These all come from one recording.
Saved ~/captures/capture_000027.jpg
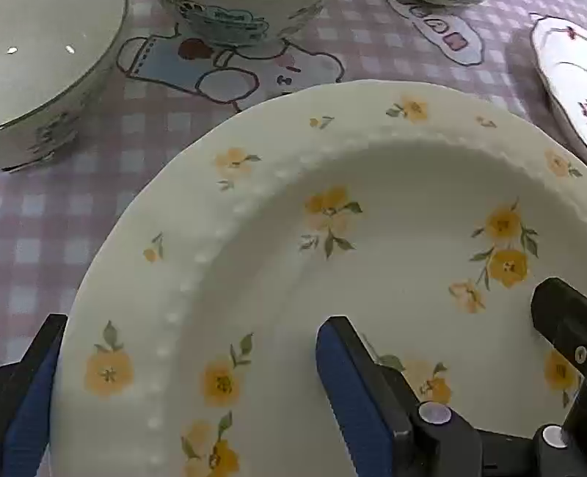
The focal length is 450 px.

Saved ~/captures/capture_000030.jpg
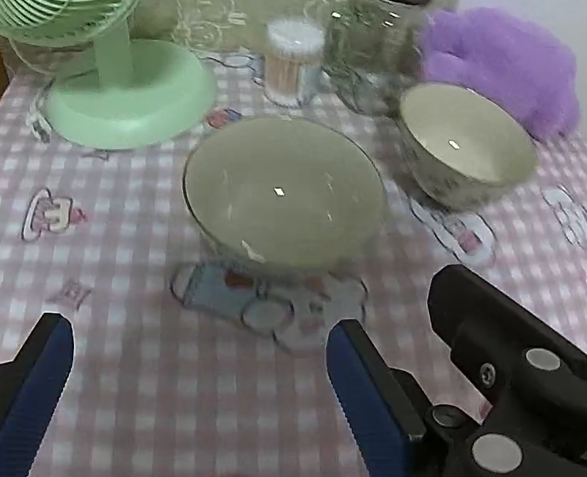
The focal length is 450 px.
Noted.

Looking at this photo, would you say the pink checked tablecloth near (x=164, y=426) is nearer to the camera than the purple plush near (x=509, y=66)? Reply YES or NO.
YES
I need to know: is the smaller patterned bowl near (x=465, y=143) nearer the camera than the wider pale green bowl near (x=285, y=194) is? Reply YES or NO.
NO
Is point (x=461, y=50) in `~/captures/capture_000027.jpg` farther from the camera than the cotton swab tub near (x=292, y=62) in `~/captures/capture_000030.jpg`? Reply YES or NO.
NO
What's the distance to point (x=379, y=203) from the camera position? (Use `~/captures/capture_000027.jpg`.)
140 mm
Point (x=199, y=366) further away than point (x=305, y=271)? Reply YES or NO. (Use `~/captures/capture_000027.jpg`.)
NO
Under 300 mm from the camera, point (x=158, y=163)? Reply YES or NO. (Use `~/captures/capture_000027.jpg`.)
YES
